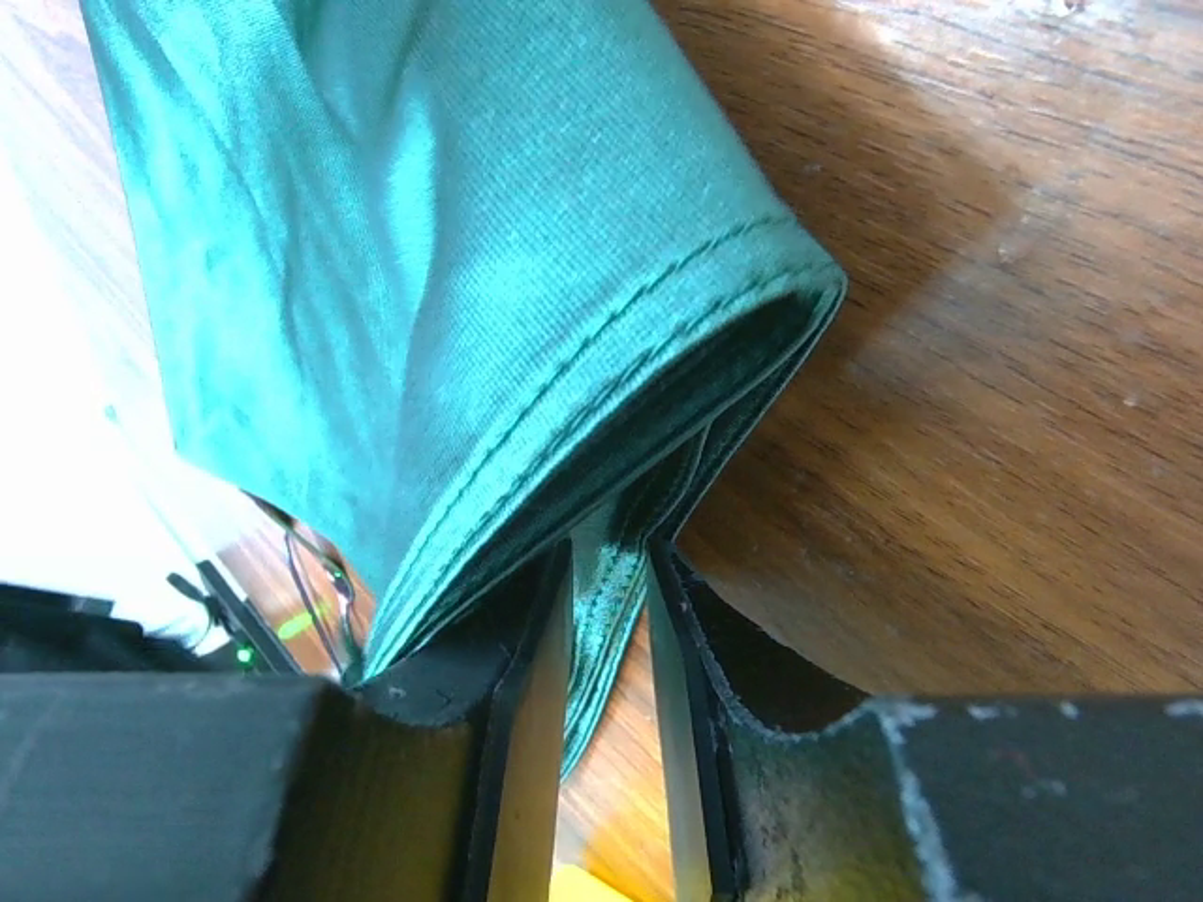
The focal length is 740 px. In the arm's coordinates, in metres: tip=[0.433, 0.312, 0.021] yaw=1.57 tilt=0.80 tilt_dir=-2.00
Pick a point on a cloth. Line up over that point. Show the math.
Cloth: at (482, 286)
Spot straight below the gripper: (609, 551)
Error right in the picture ≈ 0.000 m
Error up in the picture ≈ 0.061 m
Picture right, in the arm's axes = (cos(yaw), sin(yaw)) = (cos(1.57), sin(1.57)) = (0.001, 1.000)
Picture up, in the arm's axes = (-sin(yaw), cos(yaw)) = (-1.000, 0.001)
Move = error right * picture right + error up * picture up = 0.000 * (0.001, 1.000) + 0.061 * (-1.000, 0.001) = (-0.061, 0.000) m
New position = tip + move = (0.433, 0.312) + (-0.061, 0.000) = (0.372, 0.312) m
Distance to move = sqrt((-0.061)^2 + 0.000^2) = 0.061 m
Already lined up (within 0.02 m)? 0.061 >= 0.02, so no
